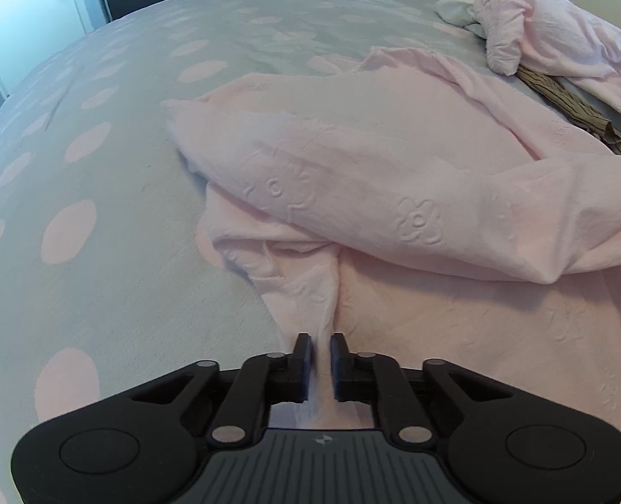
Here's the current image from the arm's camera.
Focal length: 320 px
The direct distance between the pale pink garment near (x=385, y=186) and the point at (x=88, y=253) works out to 8.9 inches.
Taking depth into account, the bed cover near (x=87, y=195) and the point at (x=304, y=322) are 9.8 inches apart.
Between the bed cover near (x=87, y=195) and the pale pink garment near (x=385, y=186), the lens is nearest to the pale pink garment.
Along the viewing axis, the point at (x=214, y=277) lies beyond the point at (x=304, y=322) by 1.3 inches.
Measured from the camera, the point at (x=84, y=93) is 15.9 inches away.
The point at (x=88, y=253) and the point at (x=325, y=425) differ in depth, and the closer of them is the point at (x=325, y=425).
